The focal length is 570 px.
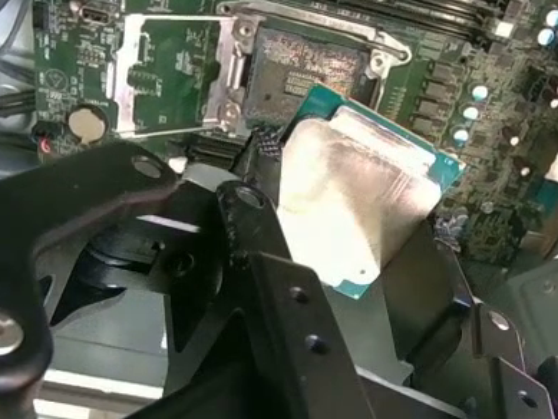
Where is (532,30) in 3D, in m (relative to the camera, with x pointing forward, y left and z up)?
(0.287, -0.129, 0.091)

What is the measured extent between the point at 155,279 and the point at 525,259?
0.295 m

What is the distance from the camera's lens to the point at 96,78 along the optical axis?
0.317 meters

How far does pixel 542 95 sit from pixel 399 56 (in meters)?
0.082

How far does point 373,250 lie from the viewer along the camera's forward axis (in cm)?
15.4

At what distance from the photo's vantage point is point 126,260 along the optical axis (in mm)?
104

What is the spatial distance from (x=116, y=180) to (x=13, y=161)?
0.952ft

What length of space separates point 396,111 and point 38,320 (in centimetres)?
27.6

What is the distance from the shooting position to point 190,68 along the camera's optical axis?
0.311 meters

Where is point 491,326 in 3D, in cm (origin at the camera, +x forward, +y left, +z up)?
(11.3, -4.3, -2.4)

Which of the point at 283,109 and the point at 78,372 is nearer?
the point at 78,372

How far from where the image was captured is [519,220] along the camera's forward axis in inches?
13.30

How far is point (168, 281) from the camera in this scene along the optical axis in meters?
0.109

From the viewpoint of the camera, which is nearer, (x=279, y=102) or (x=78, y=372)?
(x=78, y=372)

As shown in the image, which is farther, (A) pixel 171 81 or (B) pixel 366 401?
(A) pixel 171 81

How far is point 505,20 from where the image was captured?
26.9 cm

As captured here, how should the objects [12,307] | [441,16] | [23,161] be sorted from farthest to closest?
[23,161] → [441,16] → [12,307]

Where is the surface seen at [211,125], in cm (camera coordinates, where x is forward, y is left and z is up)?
(32.8, 3.8, 4.7)

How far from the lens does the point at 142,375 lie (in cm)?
23.8

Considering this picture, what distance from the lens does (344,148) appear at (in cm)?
13.9

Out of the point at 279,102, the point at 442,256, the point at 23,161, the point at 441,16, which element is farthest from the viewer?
the point at 23,161

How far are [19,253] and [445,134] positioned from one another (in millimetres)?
284

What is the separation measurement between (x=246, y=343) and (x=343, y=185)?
6.8 centimetres
